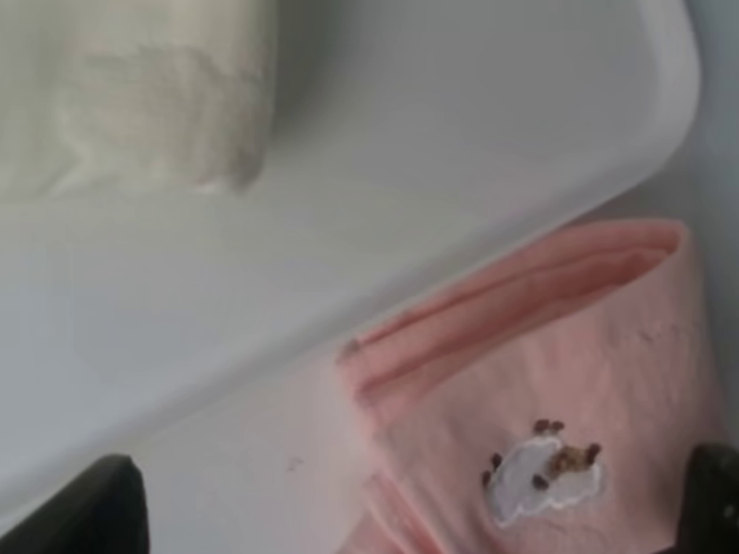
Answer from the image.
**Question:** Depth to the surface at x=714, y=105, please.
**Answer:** approximately 11 inches

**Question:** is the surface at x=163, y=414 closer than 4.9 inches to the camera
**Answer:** no

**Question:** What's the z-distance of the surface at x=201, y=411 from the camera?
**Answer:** approximately 10 inches

